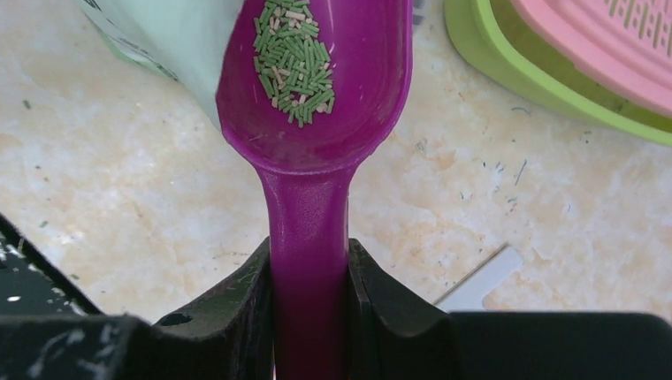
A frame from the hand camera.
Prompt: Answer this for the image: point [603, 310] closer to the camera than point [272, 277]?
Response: No

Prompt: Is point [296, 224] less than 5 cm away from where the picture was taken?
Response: No

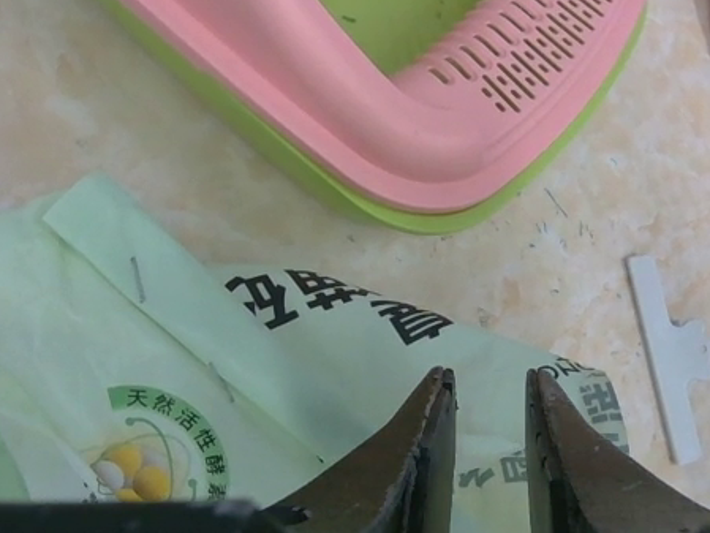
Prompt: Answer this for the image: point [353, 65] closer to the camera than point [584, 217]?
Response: Yes

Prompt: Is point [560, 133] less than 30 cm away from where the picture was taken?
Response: No

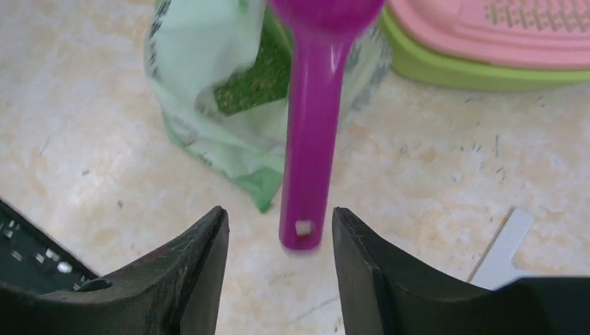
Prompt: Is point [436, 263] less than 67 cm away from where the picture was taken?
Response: Yes

